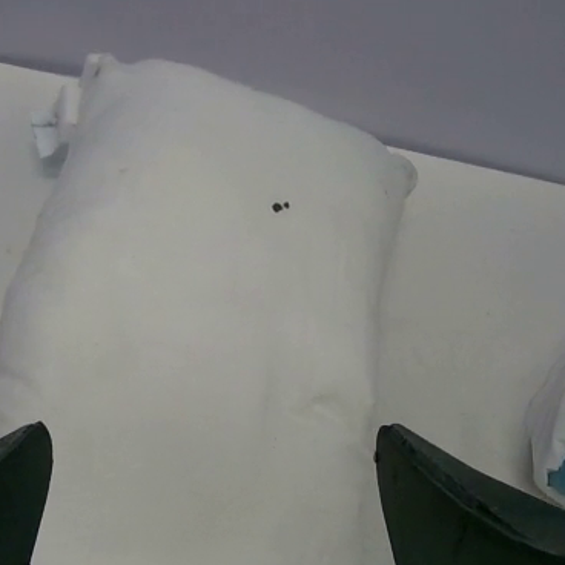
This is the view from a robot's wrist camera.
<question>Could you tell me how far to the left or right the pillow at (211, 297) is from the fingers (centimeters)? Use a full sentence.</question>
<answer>Seen from the wrist camera, the pillow at (211, 297) is offset from the fingertips by 1.5 cm left.</answer>
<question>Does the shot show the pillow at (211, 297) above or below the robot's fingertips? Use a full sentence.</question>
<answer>The pillow at (211, 297) appears above the robot's fingertips in the shot.</answer>
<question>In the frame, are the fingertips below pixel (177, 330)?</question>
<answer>Yes.</answer>
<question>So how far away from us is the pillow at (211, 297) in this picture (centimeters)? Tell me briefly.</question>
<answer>The scene depth at the pillow at (211, 297) is 40.8 cm.</answer>
